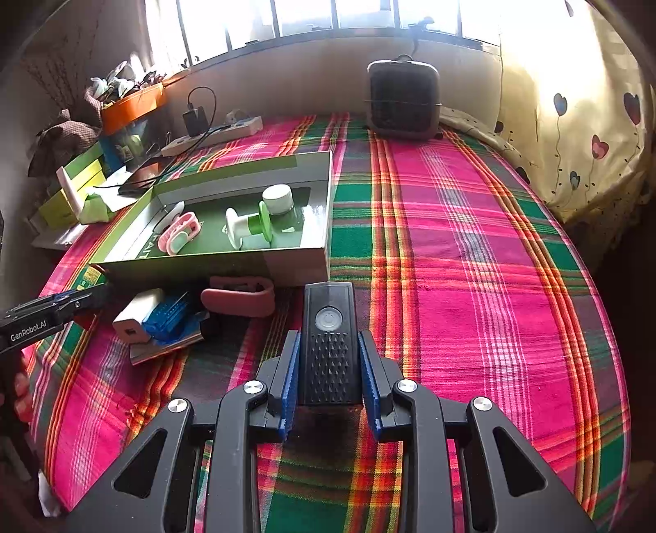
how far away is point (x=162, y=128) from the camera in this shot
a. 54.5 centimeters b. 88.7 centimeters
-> a
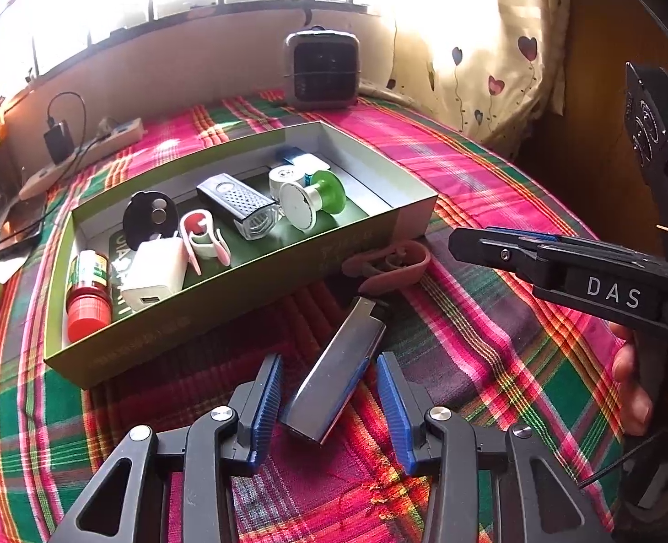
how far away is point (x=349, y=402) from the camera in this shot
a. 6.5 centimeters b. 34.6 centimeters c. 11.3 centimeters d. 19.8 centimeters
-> c
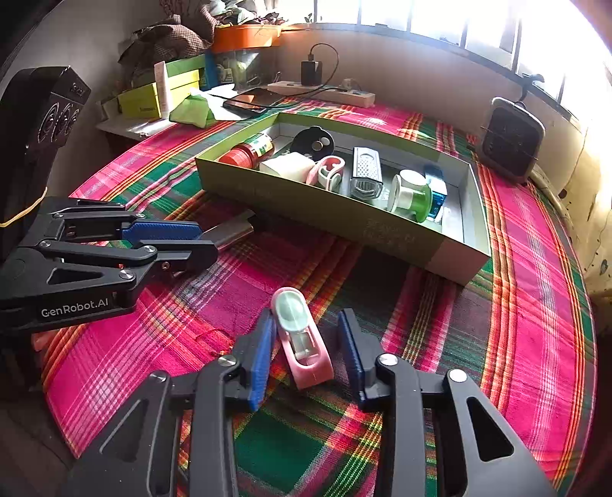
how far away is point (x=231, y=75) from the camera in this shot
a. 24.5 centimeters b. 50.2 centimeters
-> b
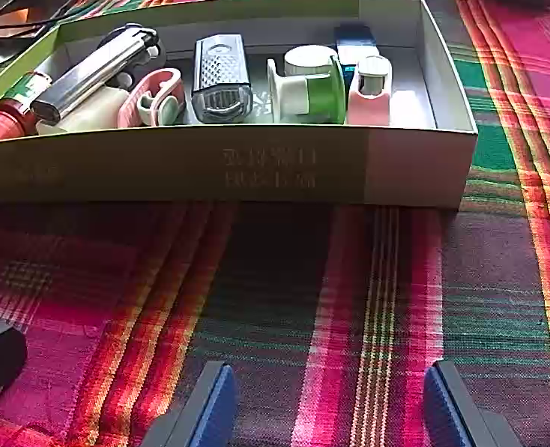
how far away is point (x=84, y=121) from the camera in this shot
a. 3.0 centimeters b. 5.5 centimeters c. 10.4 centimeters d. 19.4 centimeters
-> d
